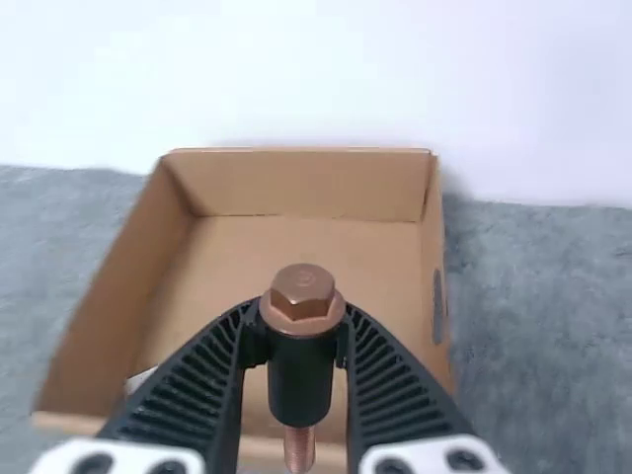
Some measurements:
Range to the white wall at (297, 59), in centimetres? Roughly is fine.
30 centimeters, roughly.

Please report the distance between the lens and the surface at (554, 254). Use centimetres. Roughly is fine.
Looks like 32 centimeters.

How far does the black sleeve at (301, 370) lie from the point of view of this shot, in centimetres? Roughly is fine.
It's 12 centimeters away.

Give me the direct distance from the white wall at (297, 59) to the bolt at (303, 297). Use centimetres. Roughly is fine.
It comes to 24 centimeters.

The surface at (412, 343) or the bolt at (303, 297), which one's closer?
The closer one is the bolt at (303, 297).

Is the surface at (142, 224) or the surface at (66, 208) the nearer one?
It looks like the surface at (142, 224) is nearer.

